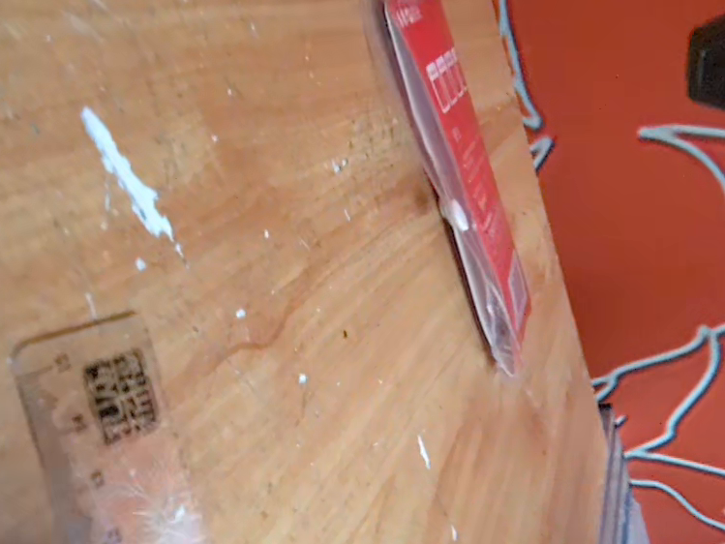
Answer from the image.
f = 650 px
Judging by depth only, is the spot at pixel [453, 469] nearer to the viewer than the spot at pixel [641, 323]? Reply YES or NO.
YES

Checking: how far is the spot at pixel [421, 466] from the spot at pixel [634, 474]? Answer in centimeters.
Roughly 45.4 centimeters.

How much distance lies between the spot at pixel [641, 323] and the spot at pixel [110, 76], point to point? Answer in centimeters.
roughly 51.5 centimeters

What distance separates the spot at pixel [634, 474] from the camera? Answer in centimeters.
About 60.0 centimeters from the camera.

